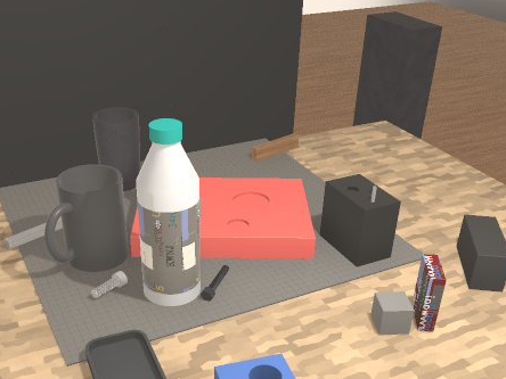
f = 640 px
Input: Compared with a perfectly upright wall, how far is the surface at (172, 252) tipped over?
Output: 0°
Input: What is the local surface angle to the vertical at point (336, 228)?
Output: 0°
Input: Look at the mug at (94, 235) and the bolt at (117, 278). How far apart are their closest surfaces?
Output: 0.024 meters
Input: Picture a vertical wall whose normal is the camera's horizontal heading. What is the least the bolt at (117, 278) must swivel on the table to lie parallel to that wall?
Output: 52°
